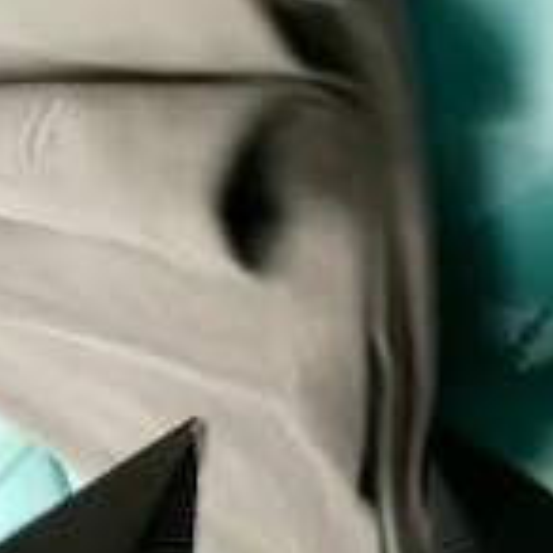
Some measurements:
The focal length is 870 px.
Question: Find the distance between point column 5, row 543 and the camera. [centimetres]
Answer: 10.9cm.

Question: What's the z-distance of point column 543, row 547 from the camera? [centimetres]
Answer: 11.6cm.

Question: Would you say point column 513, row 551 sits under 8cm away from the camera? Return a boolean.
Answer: False

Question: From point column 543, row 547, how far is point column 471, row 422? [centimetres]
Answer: 4.5cm.

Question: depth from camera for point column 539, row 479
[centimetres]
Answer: 15.5cm.

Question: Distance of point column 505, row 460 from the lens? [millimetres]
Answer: 158mm.

